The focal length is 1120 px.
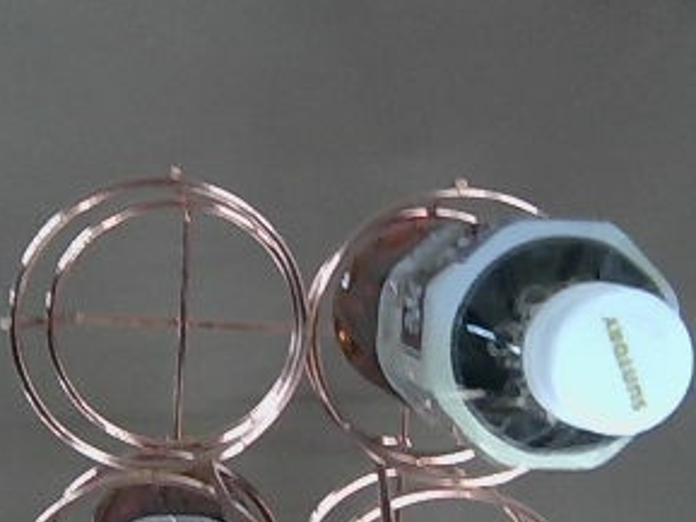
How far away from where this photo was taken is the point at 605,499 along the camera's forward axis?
49.3cm

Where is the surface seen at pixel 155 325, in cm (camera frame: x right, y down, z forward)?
(-8.7, 2.9, 50.1)

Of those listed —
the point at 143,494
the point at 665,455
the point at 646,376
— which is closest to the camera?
the point at 646,376

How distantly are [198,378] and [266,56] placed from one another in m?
0.147

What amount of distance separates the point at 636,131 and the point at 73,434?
0.924 feet

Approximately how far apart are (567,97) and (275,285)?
150 millimetres

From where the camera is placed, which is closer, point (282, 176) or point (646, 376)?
point (646, 376)

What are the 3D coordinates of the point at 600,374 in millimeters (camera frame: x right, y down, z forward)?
(55, 25, 248)

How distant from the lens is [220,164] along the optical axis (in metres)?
0.503

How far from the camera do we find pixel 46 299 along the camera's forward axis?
1.645ft

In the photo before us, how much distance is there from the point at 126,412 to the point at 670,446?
24.0 cm

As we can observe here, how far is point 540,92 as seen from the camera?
0.499m

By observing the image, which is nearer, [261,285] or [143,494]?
[143,494]

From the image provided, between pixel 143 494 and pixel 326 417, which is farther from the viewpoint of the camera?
pixel 326 417

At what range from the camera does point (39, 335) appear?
50.2 centimetres

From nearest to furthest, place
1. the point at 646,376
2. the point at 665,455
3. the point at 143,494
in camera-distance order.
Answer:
1. the point at 646,376
2. the point at 143,494
3. the point at 665,455

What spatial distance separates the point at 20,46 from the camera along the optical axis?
50.7cm

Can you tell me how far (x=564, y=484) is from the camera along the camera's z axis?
493 millimetres

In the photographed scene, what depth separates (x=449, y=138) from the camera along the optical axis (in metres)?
0.500

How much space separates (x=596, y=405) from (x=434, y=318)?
0.057m

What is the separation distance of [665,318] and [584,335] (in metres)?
0.018

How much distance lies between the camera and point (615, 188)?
0.496 m

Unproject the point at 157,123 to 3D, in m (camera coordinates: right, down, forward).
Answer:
(-0.086, -0.062, 0.504)
